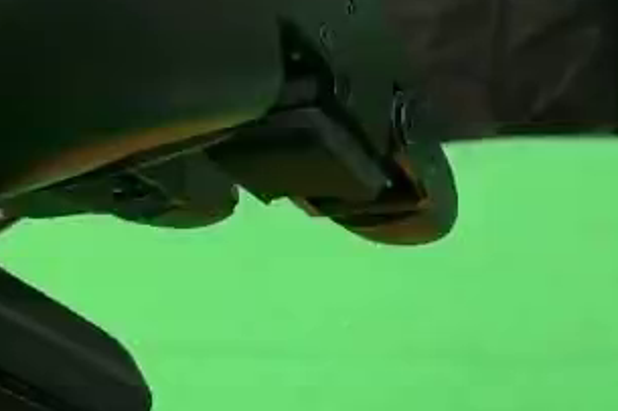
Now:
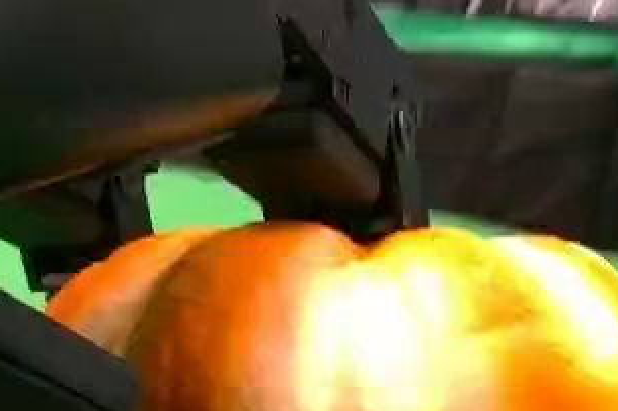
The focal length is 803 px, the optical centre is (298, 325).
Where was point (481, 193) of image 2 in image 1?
[504, 86]
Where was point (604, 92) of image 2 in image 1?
out of view
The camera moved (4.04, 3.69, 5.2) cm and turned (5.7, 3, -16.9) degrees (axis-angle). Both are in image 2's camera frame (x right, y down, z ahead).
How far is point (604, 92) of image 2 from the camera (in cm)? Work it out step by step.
Match in image 1: out of view, so can't triangulate
Depth ≈ 80.7 cm
